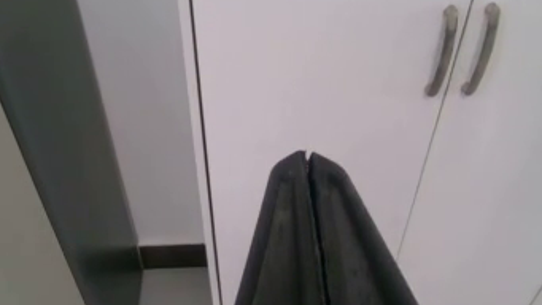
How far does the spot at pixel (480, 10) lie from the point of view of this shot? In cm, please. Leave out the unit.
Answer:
52.4
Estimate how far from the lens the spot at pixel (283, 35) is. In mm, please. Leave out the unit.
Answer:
519
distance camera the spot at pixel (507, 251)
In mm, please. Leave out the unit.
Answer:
785
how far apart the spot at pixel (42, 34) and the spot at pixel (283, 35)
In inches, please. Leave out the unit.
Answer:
12.7
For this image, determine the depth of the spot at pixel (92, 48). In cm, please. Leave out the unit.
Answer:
84.8
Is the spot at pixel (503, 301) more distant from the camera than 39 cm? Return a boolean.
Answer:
True
